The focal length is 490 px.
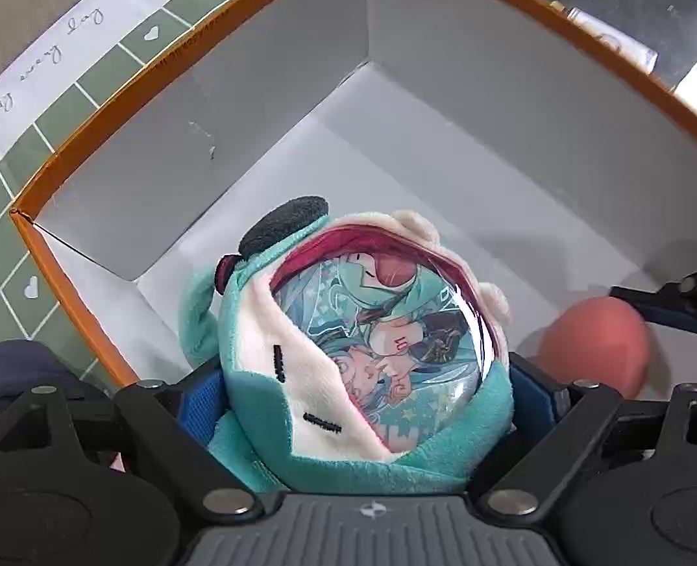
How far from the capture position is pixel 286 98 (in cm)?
25.6

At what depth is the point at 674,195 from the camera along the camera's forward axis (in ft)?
0.60

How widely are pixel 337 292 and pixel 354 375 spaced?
0.083 feet

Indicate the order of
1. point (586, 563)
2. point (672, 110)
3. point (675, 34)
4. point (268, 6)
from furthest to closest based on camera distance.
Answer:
1. point (675, 34)
2. point (268, 6)
3. point (672, 110)
4. point (586, 563)

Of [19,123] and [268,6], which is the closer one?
[268,6]

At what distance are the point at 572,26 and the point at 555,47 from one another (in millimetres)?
16

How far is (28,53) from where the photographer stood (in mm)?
336

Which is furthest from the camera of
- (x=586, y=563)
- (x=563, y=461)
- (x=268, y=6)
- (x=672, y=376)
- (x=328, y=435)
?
(x=672, y=376)

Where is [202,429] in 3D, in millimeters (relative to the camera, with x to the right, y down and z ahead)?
(-34, 34, 106)

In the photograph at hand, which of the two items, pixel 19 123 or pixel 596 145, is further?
pixel 19 123

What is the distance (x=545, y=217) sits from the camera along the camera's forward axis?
0.25m

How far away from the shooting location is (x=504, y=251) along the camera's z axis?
0.808 feet

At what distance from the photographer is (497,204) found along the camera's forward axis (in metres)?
0.25

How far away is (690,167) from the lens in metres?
0.16

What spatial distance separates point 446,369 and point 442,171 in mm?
162

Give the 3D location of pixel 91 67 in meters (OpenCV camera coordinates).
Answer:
(-0.205, -0.164, 0.315)

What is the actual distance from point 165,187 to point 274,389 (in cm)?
15.6

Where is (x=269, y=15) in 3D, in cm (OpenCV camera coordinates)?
(-3.8, -12.3, 19.8)

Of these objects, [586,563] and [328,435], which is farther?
[328,435]

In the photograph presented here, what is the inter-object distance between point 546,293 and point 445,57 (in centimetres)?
14.1

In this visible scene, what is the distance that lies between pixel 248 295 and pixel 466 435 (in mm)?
67

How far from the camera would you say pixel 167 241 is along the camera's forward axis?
0.26m

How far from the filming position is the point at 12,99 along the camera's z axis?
318 millimetres
